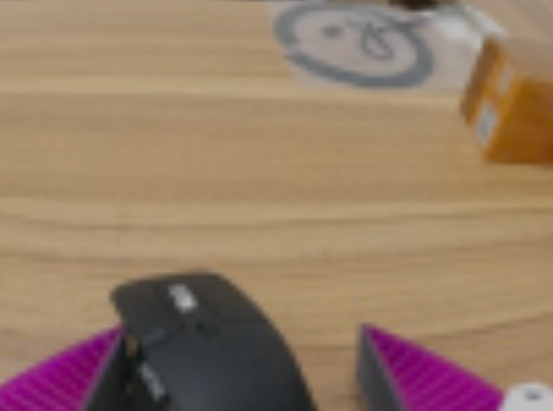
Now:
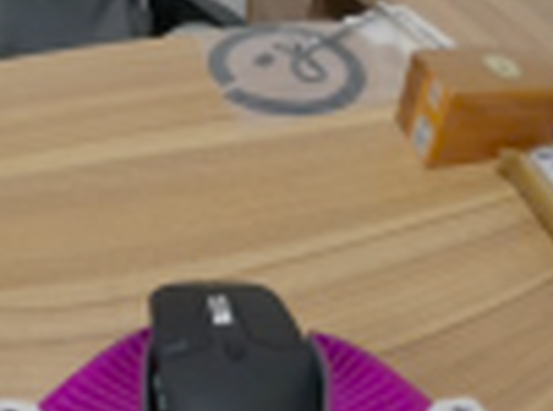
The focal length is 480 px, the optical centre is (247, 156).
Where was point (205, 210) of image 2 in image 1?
[242, 157]
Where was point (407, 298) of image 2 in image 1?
[447, 286]
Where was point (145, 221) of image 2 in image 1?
[176, 156]
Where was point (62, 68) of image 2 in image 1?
[124, 8]
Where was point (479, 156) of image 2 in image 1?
[541, 159]
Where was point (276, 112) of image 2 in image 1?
[336, 79]
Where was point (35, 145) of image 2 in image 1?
[80, 70]
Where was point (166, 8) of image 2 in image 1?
out of view
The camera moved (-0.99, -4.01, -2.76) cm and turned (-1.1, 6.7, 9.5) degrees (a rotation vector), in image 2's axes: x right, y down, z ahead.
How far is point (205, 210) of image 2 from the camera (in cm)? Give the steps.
Match in image 1: (242, 157)
Lens distortion: small
Corrected for the turn = (242, 157) rotated by (1.1, -6.7, -9.5) degrees = (185, 153)
Disparity in y = 153 − 210 = -57 px
Pixels from centre = 153 − 156 = -3 px
Depth = (focal length × move down − pixels from centre × move ahead) / disparity = (480 × (-4.01) − (-3) × (-2.76)) / (-57) = (-1924.8 − 8.28) / (-57) = -1933.08 / (-57) = 33.9 cm
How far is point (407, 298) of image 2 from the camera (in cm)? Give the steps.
Match in image 1: (447, 286)
Lens distortion: too large to triangulate
Estimated depth ≈ 28.8 cm
